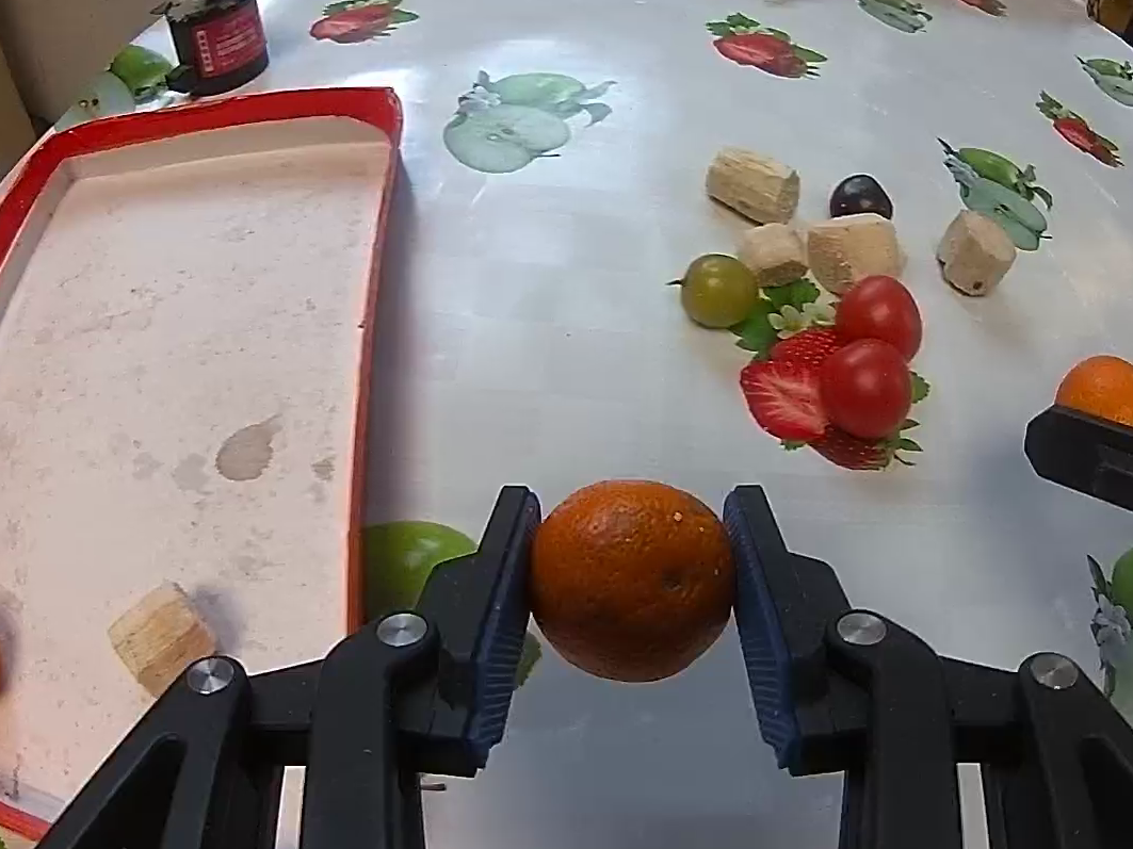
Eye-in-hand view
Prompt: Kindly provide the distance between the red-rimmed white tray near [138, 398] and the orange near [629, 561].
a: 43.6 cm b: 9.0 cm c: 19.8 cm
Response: c

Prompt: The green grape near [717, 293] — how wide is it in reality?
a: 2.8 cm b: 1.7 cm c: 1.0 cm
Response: a

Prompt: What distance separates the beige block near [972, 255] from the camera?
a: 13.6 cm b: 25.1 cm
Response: b

